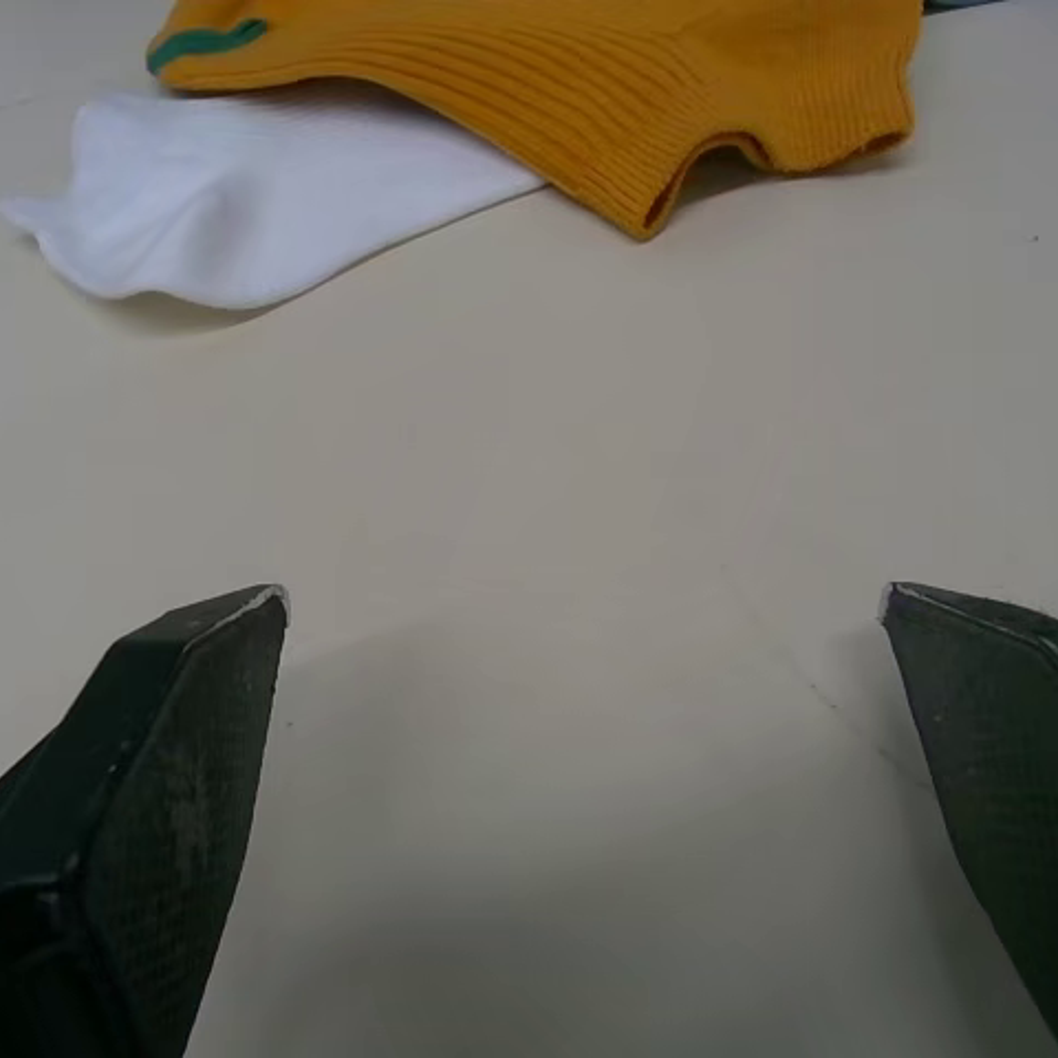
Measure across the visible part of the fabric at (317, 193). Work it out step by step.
True size ≈ 12.6 cm
Opposite edges: (1, 211), (540, 182)
Size in the image = √((540 − 1)² + (211 − 182)²) = 540 px
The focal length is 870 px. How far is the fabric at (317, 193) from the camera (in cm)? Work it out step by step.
Distance from the camera = focal length × true size ÷ size in the image = 870 × 12.6 ÷ 540 = 20.3 cm
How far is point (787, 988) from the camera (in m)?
0.089
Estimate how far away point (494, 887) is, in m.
0.099
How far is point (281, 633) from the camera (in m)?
0.098
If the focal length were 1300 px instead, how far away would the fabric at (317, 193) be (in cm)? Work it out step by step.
Distance from the camera = focal length × true size ÷ size in the image = 1300 × 12.6 ÷ 540 = 30.3 cm
